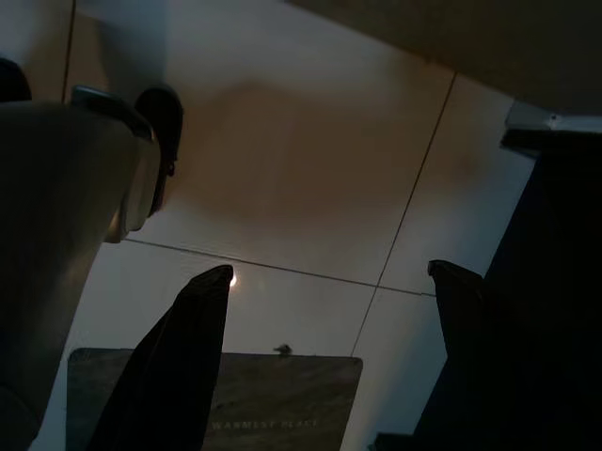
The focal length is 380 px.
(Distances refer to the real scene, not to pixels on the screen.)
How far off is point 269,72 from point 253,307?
0.415 meters

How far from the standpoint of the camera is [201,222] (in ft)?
2.076

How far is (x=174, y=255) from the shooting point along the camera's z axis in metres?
0.641

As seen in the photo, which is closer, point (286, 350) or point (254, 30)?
point (254, 30)

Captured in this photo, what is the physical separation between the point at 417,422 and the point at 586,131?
0.721 meters

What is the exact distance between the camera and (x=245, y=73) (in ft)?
1.859

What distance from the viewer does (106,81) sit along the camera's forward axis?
53.1 centimetres

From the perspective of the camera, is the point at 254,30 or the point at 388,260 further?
the point at 388,260

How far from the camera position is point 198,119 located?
0.574m

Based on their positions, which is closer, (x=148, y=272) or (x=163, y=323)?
(x=163, y=323)

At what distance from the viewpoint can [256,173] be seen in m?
0.627

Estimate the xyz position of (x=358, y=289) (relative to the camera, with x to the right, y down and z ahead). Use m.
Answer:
(0.112, 0.142, 0.752)

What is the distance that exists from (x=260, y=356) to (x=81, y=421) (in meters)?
0.349

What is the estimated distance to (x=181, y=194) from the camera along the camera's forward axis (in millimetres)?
608

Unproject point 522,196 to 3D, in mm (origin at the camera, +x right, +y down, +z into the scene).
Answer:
(440, -43, 753)

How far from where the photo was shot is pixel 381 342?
80.6 centimetres

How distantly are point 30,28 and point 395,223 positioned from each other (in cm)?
63.7
